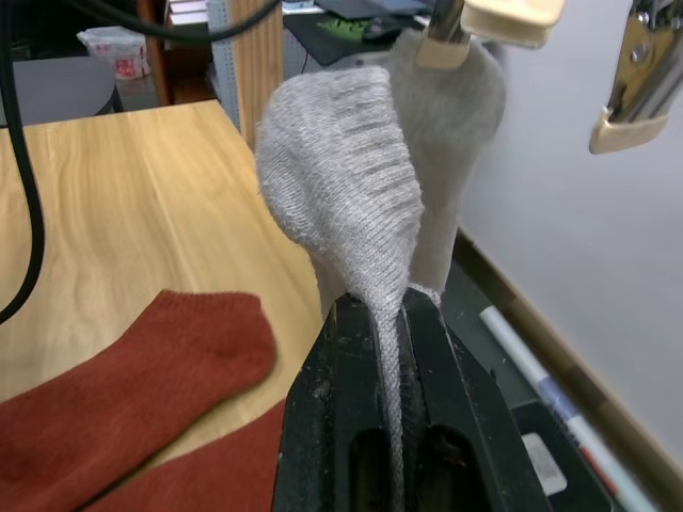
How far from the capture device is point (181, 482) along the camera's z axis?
0.650 ft

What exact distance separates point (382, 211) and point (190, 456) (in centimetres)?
18.4

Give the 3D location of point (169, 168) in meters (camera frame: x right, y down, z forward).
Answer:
(-0.165, -0.084, 0.392)

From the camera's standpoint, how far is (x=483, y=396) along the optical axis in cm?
6.3

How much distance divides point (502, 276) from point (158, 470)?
1.031 metres

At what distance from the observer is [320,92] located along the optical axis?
0.315 feet

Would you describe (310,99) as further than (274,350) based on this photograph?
No

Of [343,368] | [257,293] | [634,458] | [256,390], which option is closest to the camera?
[343,368]

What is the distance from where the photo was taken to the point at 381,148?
0.093 meters

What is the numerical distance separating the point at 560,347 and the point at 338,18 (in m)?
0.867

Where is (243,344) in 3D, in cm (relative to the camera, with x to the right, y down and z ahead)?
(-6.0, 5.2, 25.2)

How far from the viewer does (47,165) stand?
0.380 metres

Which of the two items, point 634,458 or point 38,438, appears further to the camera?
point 634,458

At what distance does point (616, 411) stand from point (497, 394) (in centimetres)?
101.3

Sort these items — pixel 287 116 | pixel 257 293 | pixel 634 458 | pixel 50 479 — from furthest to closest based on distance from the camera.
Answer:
pixel 634 458
pixel 257 293
pixel 50 479
pixel 287 116

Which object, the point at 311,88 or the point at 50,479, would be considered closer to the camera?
the point at 311,88

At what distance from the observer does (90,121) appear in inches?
17.25

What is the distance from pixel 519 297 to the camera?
3.449ft

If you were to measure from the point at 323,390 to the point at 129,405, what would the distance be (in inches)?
7.89

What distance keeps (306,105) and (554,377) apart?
106.8 cm

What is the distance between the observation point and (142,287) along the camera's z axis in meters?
0.289

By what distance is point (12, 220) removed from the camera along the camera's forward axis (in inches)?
12.80

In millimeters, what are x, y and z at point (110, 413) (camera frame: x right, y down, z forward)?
(-123, 82, 218)
